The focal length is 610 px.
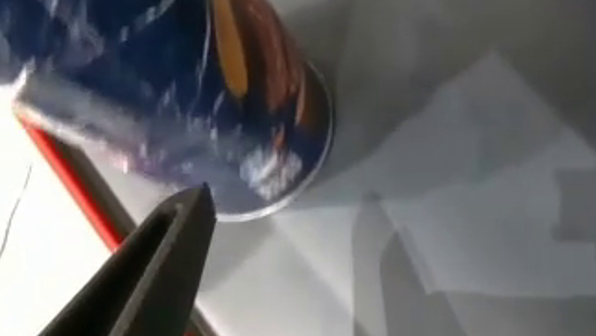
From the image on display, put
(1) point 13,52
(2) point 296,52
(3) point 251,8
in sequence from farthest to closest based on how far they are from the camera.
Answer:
(2) point 296,52 → (3) point 251,8 → (1) point 13,52

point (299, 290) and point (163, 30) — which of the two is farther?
point (299, 290)

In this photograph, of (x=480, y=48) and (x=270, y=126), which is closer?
(x=270, y=126)

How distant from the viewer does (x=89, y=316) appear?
0.307 feet

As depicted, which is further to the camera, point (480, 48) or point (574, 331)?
point (480, 48)

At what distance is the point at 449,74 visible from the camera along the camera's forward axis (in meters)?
0.23

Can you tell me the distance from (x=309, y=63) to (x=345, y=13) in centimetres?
3.7

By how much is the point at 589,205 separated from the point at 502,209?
31 mm

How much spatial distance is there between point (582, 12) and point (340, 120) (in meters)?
0.10

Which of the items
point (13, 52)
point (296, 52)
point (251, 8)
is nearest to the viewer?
point (13, 52)

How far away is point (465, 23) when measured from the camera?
9.23 inches

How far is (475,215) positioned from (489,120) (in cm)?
3.7

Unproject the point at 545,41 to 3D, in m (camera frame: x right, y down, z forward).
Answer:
(0.095, -0.049, 0.224)

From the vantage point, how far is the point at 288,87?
0.19 metres

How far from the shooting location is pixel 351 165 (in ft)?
0.75

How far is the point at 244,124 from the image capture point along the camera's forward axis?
165 millimetres

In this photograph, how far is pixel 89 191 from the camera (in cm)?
25.0

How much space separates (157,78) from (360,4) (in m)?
0.14

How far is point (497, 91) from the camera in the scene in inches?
8.76

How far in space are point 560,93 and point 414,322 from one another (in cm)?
10.1

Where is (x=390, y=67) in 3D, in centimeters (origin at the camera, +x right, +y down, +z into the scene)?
(3.6, -3.9, 23.7)

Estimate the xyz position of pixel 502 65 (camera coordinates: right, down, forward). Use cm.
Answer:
(7.8, -4.0, 22.5)

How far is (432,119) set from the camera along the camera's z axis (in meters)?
0.23
